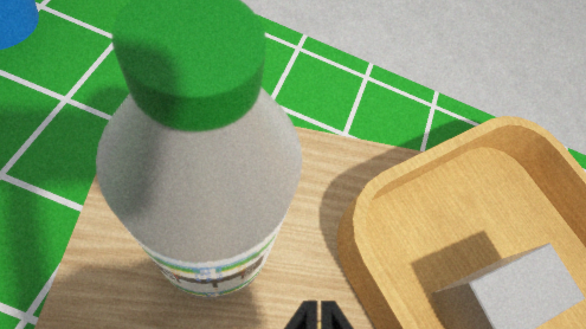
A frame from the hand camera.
**Question:** Could you estimate how far the tray at (496, 223) is from the camera in centimetres? Leave out the unit.
**Answer:** 26.4

**Question:** Can you tell me which is farther away, the bottle at (198, 175) or point (474, 101)?
**Answer:** point (474, 101)

**Question:** What distance is the box at (507, 298) from the camera at in centimetres? Leave out the unit.
**Answer:** 19.5

**Question:** the camera and point (559, 307) more than 30 centimeters apart? True or false?
**Answer:** False

**Question:** How far does the camera sit from point (392, 264) in centimetres? Leave out the unit.
**Answer:** 24.0

